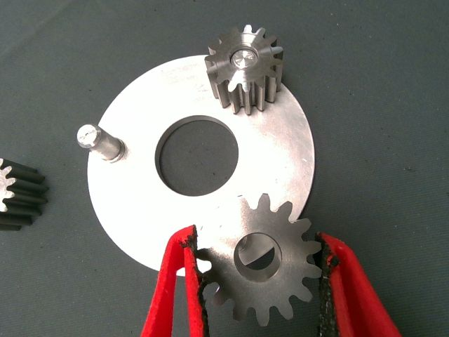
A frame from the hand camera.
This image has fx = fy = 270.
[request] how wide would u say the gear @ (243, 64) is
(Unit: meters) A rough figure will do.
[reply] It's about 0.04 m across.
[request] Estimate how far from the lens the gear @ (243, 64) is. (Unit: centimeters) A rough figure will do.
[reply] Roughly 14 cm from the viewpoint.
